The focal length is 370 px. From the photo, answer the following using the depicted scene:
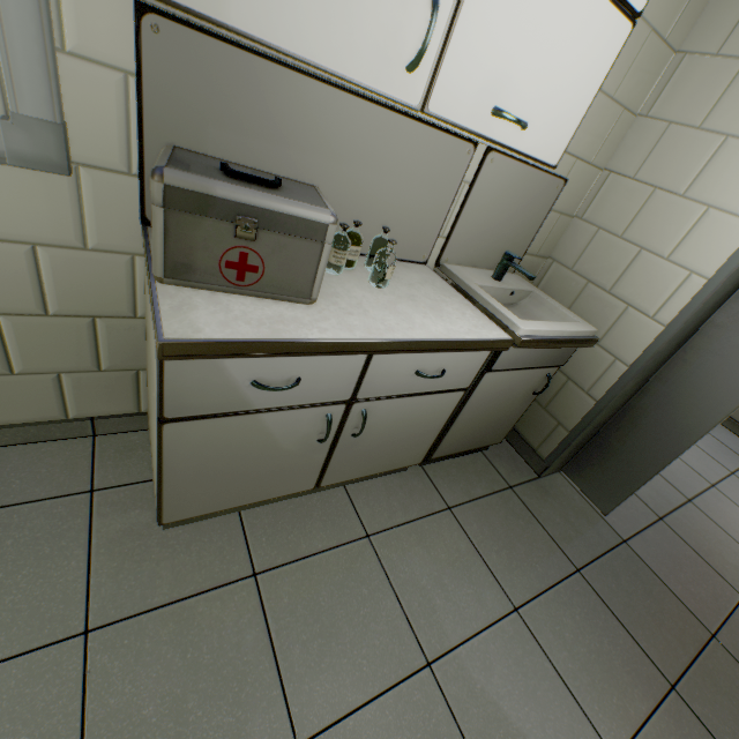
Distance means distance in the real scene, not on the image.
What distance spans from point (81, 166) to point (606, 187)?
2.29 m

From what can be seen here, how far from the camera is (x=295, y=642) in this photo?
1.25m

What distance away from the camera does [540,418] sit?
2.33 metres

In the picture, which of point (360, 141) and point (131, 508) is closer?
point (360, 141)

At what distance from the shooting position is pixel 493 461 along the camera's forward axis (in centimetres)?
232

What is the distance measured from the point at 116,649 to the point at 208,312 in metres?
1.05

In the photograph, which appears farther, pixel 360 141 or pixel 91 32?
pixel 360 141

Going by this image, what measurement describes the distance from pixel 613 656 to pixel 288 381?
1.81 meters

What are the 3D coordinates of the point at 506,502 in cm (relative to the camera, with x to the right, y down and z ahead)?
(77, 75, 208)

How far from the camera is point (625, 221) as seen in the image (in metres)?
1.89

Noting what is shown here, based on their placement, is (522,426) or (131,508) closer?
(131,508)

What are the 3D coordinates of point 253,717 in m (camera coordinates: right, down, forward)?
(-0.34, 1.02, 1.08)

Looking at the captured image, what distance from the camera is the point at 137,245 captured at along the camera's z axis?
4.01ft

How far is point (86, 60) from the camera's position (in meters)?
0.91

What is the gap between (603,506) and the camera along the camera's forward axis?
2260 millimetres

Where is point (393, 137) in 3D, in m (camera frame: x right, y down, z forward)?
(0.09, -0.86, 1.37)

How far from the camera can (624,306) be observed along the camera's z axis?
6.28 feet

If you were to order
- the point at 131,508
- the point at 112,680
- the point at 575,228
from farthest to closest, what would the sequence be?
the point at 575,228
the point at 131,508
the point at 112,680

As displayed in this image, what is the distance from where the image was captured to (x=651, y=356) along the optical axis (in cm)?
181

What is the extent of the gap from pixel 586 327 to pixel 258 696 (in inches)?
75.8

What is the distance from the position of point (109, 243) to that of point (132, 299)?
211 millimetres

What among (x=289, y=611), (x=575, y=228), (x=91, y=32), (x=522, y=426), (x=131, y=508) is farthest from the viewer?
(x=522, y=426)

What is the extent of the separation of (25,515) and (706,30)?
333 centimetres
